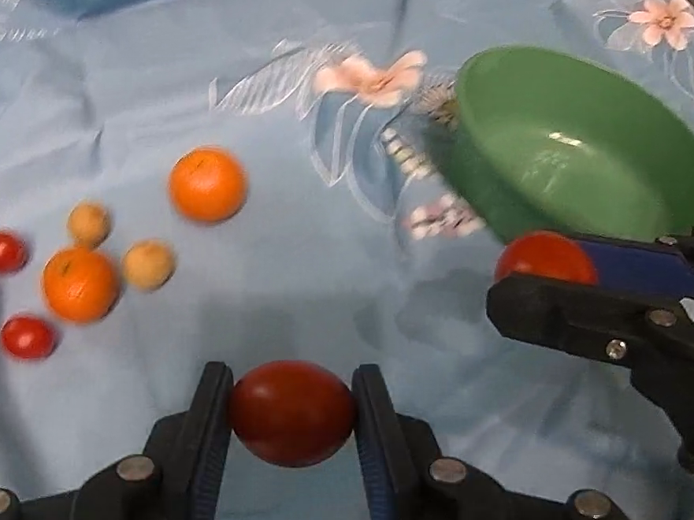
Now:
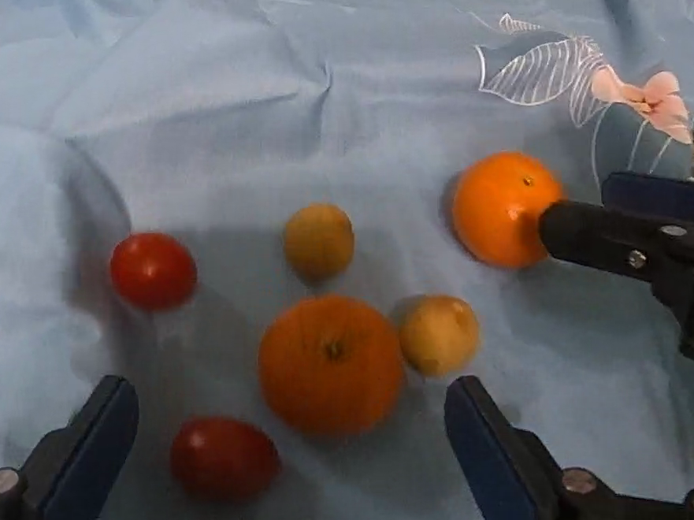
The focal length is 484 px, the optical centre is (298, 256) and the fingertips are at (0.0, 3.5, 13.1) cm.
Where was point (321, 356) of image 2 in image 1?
[58, 272]
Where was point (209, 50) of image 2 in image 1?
[38, 123]
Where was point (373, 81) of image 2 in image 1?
[138, 121]
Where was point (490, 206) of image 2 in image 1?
[182, 186]
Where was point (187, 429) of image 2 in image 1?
[7, 323]
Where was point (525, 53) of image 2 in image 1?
[254, 74]
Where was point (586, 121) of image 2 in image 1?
[309, 111]
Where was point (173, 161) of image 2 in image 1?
[19, 191]
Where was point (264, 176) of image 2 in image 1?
[68, 192]
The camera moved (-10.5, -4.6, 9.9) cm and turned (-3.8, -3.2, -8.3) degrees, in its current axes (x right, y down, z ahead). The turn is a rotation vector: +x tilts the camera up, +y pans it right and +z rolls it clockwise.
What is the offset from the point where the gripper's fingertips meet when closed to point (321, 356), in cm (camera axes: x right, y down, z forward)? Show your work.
Same point in image 1: (58, 272)
Lens distortion: too large to triangulate
Depth ≈ 11.5 cm
Right of the camera = (x − centre x) × depth / focal length = (321 − 298) × 11.5 / 484 = 0.5 cm
Down from the camera = (y − centre y) × depth / focal length = (356 − 256) × 11.5 / 484 = 2.4 cm
Offset = (right, down, depth) − fingertips = (0.5, 2.4, 11.5) − (0.0, 3.5, 13.1) = (0.5, -1.1, -1.6) cm
Between the fingers? maybe
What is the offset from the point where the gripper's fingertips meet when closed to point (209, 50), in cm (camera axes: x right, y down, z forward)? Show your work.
Same point in image 1: (38, 123)
Lens distortion: too large to triangulate
Depth ≈ 18.2 cm
Right of the camera ≈ -3.6 cm
Down from the camera ≈ -8.4 cm
Offset = (right, down, depth) − fingertips = (-3.6, -8.4, 18.2) − (0.0, 3.5, 13.1) = (-3.6, -11.9, 5.1) cm
Between the fingers? no
